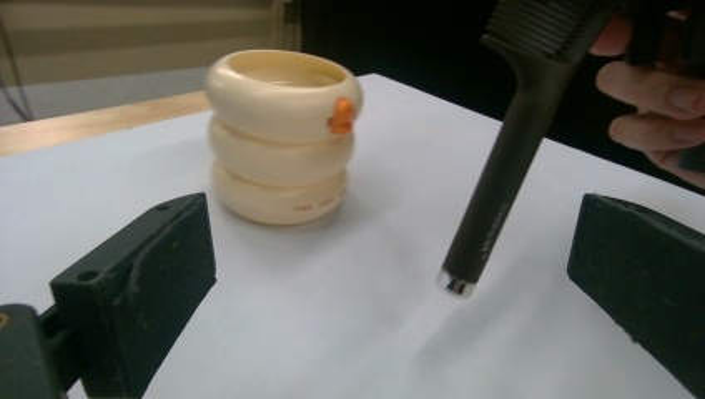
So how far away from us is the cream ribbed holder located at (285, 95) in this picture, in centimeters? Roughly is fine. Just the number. 21
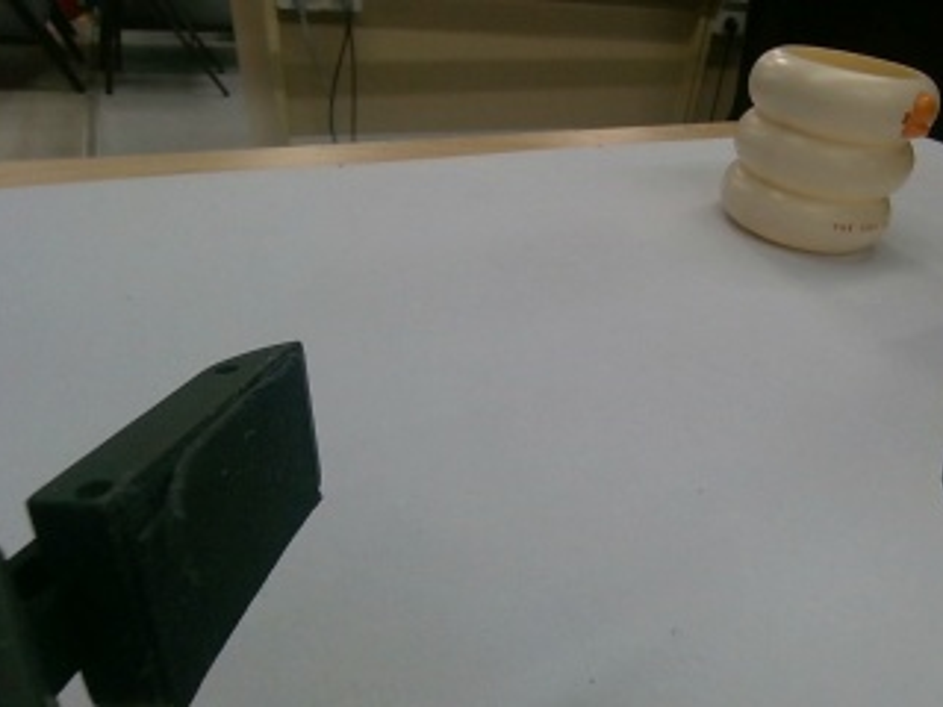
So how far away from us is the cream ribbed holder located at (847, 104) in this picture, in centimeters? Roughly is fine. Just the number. 33
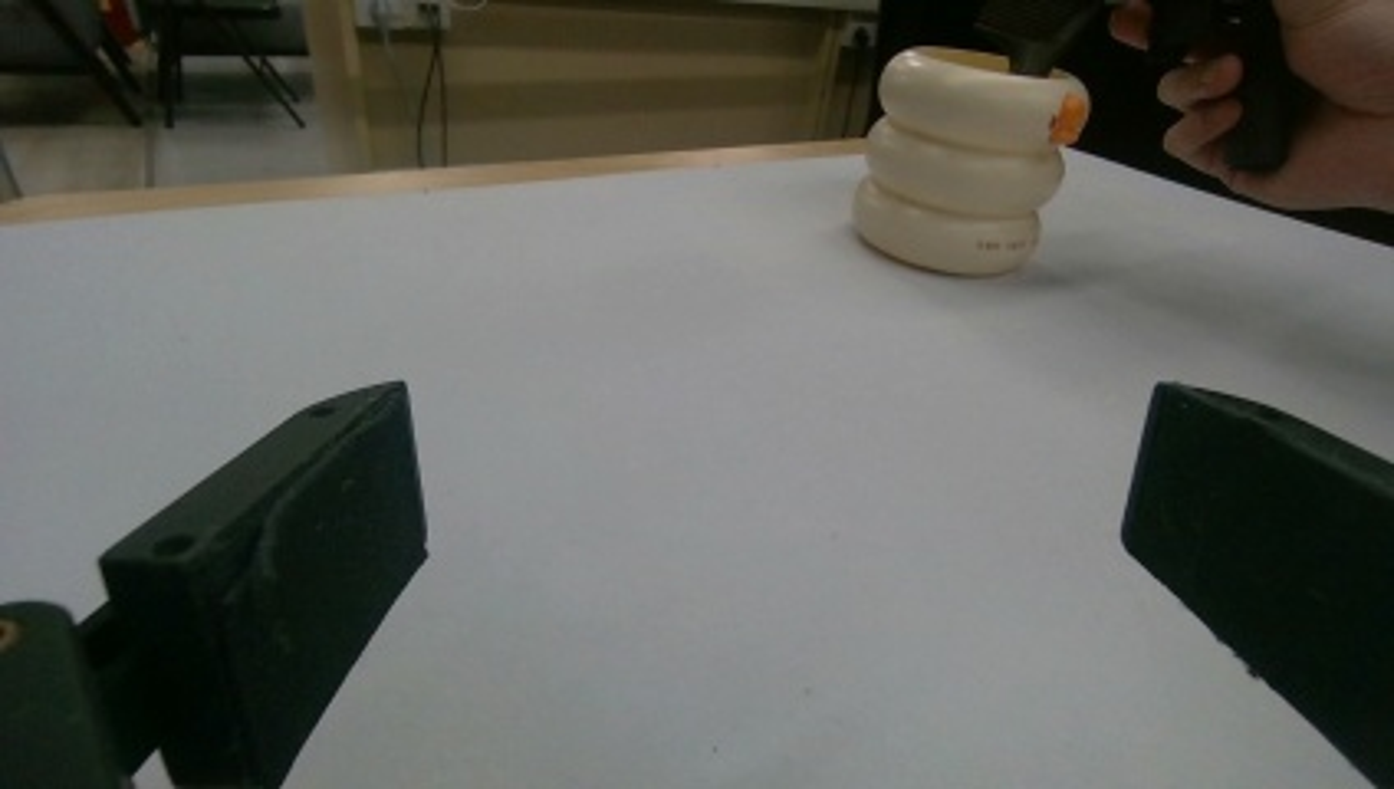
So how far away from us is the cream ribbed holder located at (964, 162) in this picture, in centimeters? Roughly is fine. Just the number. 35
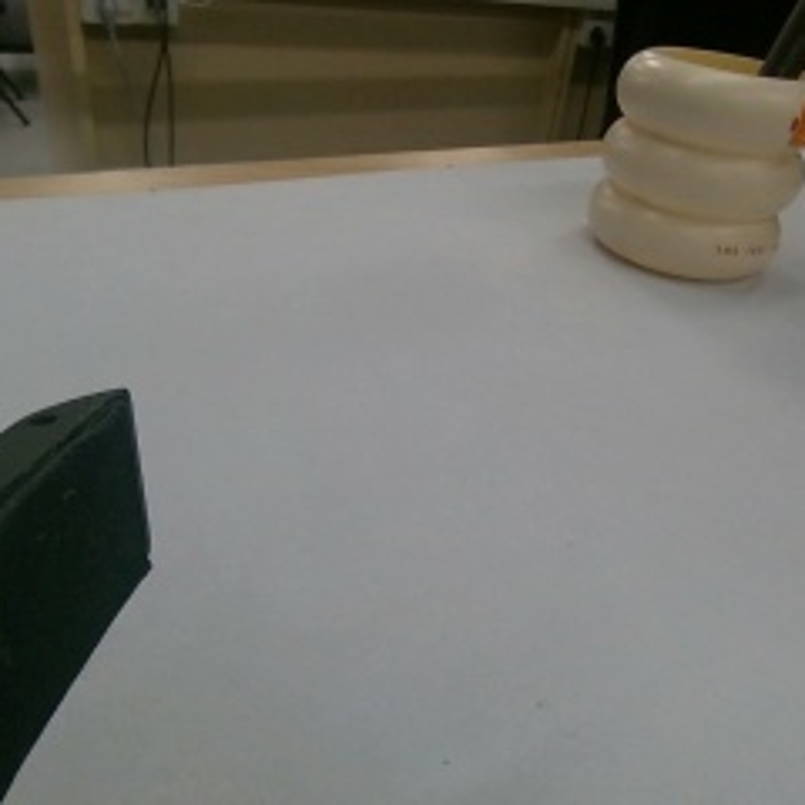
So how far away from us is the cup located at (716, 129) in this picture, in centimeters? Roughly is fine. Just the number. 33
